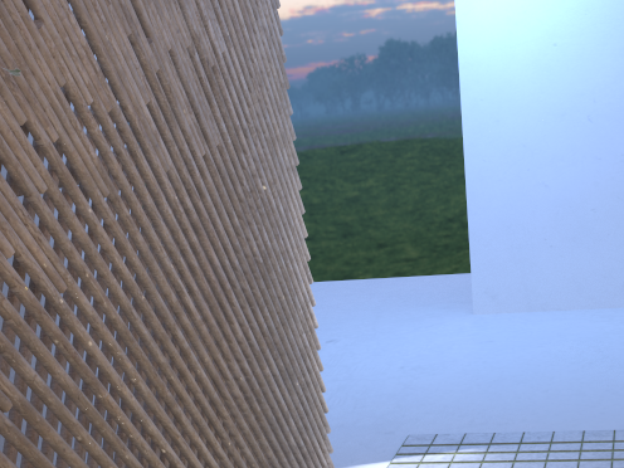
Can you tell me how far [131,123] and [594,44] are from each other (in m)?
6.76

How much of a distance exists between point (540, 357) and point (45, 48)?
18.8ft

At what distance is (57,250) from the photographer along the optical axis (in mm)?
2698

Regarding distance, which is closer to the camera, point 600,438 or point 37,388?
point 37,388

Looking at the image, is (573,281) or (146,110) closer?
(146,110)

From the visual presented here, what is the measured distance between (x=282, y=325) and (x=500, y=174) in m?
5.18

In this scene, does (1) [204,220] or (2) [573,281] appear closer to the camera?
(1) [204,220]

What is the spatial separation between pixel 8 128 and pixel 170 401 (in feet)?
3.38

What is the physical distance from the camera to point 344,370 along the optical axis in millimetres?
8042

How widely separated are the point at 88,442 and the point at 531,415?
4.23 m

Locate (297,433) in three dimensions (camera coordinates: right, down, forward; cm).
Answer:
(-8, 89, 474)

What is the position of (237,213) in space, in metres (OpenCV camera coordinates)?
(-0.28, -0.06, 4.20)

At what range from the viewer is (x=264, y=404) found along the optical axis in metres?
4.22

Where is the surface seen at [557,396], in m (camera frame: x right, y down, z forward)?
(1.58, 1.00, 6.63)

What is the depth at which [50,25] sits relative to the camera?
2.71m

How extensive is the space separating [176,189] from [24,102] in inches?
41.1

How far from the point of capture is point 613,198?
9279 mm

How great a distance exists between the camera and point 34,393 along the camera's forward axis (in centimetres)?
234

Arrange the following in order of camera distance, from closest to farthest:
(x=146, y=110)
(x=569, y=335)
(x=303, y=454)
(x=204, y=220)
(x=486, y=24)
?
(x=146, y=110) → (x=204, y=220) → (x=303, y=454) → (x=569, y=335) → (x=486, y=24)

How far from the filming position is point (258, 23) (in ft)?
16.0

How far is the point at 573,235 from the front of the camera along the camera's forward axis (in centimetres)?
941

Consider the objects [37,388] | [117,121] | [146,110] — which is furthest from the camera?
[146,110]

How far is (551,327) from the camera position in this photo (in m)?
8.81
